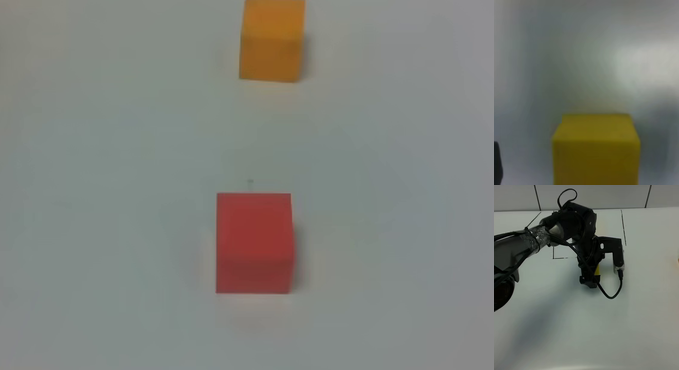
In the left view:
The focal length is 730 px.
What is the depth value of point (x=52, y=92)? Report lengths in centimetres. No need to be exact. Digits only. 49
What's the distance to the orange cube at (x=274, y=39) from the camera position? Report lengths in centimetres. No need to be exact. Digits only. 48
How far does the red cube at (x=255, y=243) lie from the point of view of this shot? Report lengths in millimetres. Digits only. 372
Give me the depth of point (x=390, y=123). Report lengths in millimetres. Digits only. 492
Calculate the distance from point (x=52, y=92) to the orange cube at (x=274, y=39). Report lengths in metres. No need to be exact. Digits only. 0.15
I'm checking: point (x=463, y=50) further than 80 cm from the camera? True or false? False
